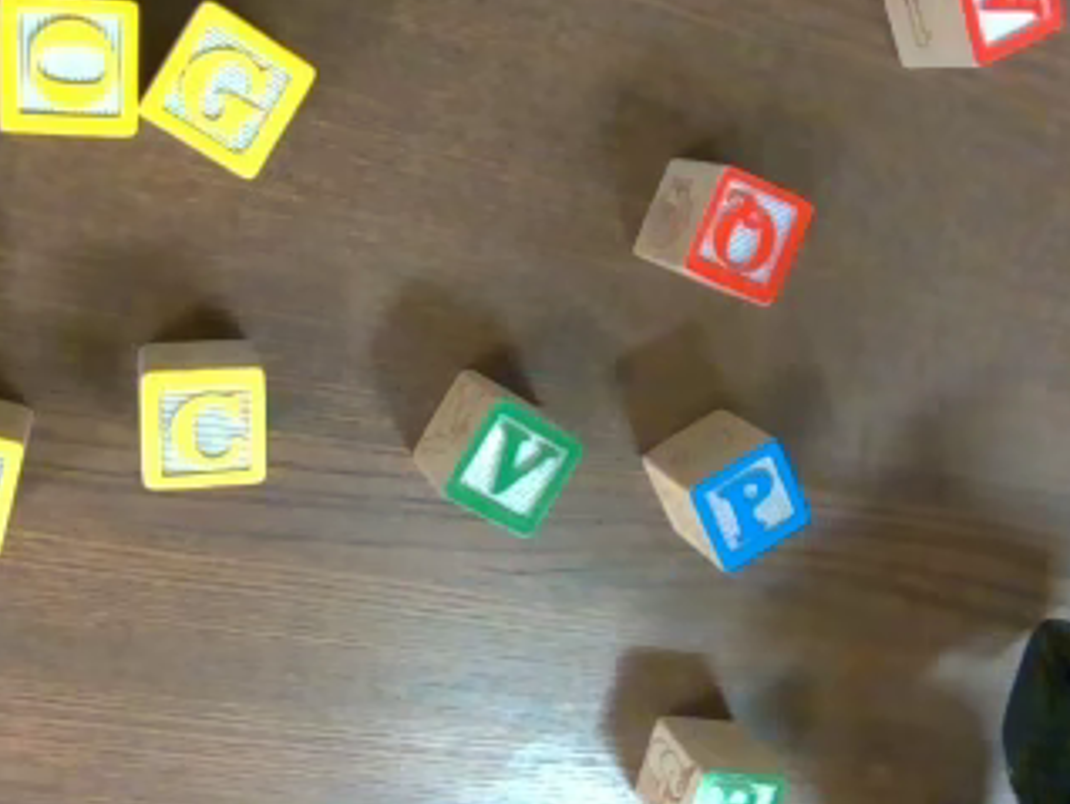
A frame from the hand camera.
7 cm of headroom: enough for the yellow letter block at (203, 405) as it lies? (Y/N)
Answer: Y
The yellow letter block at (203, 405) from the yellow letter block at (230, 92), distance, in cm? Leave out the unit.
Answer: 7.5
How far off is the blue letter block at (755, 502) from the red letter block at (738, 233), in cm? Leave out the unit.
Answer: 7.8
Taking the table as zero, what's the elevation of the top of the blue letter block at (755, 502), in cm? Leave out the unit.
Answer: 3.1
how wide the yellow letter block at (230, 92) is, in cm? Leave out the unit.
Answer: 3.0
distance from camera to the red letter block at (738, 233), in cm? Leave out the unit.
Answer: 29.1
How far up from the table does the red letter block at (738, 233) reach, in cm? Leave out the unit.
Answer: 3.1
